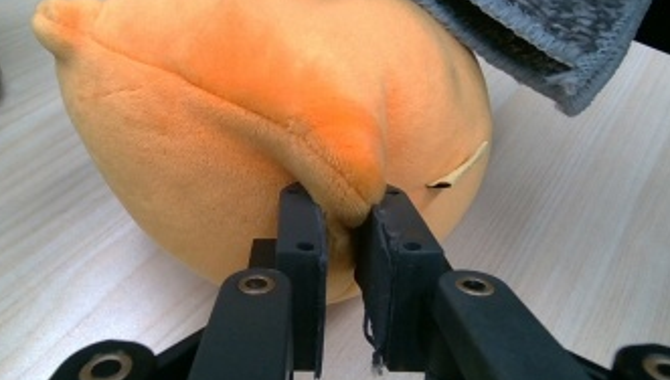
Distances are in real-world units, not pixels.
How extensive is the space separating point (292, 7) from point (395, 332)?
0.072m

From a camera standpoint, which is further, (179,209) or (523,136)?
(523,136)

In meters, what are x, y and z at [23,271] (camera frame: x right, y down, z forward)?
(-0.121, 0.032, 0.160)

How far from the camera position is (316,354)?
82mm

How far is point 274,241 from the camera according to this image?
0.300 feet

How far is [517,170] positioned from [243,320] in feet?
0.667

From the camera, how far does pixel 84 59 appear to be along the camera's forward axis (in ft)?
0.333

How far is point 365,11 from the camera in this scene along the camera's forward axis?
0.115 m

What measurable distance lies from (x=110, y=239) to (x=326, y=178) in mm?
127

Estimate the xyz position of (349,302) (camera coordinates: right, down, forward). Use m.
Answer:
(0.005, 0.044, 0.172)

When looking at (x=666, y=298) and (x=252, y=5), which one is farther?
(x=666, y=298)

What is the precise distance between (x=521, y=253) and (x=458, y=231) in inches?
1.10

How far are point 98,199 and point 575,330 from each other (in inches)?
8.11

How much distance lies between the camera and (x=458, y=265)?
0.190 m

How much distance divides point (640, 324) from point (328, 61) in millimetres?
174

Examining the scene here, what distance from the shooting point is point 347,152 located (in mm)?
89

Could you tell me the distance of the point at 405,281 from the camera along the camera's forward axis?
78mm

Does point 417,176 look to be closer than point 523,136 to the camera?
Yes

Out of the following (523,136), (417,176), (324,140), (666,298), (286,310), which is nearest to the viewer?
(286,310)

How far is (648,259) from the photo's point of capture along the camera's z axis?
0.677ft

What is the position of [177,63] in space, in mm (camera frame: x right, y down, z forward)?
(-35, -28, 94)

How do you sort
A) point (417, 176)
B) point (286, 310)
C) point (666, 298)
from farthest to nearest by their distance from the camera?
point (666, 298), point (417, 176), point (286, 310)

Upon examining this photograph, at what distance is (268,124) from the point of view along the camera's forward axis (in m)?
0.091
